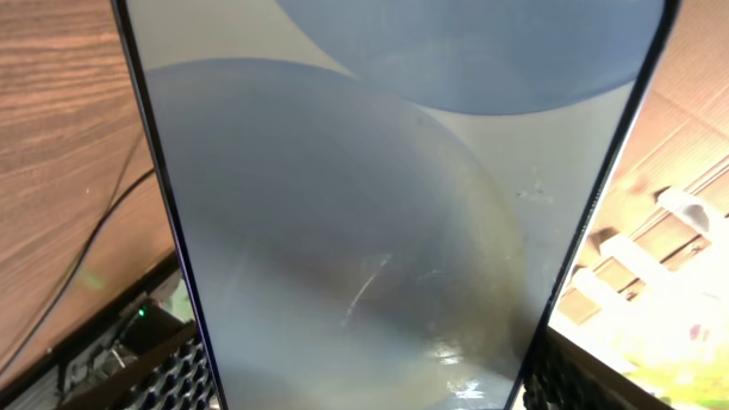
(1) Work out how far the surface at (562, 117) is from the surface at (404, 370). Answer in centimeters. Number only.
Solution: 6.4
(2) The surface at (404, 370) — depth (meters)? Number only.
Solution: 0.091
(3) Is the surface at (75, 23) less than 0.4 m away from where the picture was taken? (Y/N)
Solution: Y.
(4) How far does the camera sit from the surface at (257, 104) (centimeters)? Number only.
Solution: 6.4
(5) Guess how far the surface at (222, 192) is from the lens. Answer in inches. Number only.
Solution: 2.8
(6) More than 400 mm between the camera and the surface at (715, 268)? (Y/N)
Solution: Y.
